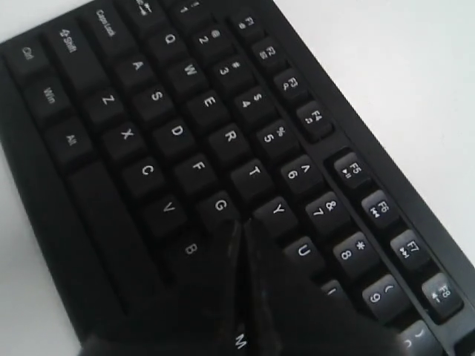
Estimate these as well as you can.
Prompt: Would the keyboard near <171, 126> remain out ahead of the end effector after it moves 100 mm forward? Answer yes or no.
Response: No

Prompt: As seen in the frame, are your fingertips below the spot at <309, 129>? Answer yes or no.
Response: Yes

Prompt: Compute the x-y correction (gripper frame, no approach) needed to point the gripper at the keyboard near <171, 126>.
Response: Left 2.9 cm, up 3.4 cm

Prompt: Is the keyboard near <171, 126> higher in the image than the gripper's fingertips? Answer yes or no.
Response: Yes

